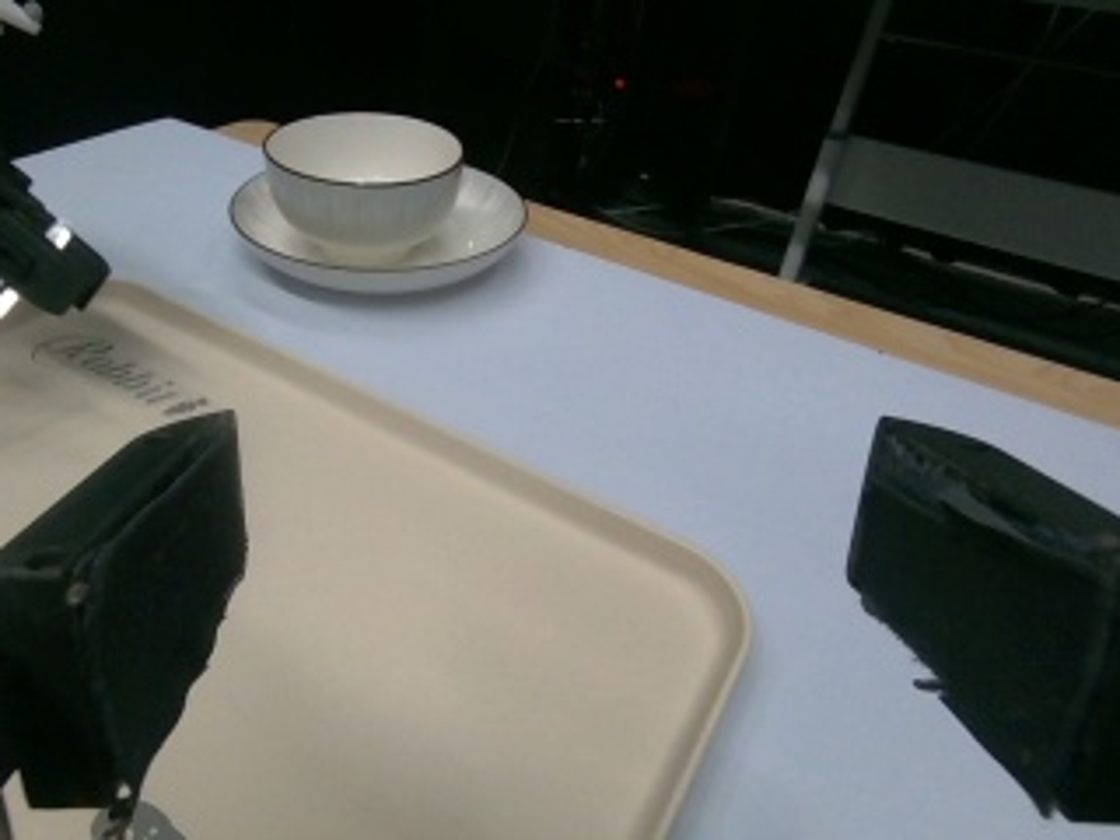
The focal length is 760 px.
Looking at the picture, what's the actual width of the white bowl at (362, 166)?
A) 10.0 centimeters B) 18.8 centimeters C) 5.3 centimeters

A

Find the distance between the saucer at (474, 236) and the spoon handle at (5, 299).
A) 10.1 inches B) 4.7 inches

A

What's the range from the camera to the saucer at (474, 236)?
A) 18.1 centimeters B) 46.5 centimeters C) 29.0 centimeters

B

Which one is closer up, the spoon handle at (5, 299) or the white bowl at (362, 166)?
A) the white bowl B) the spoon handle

B

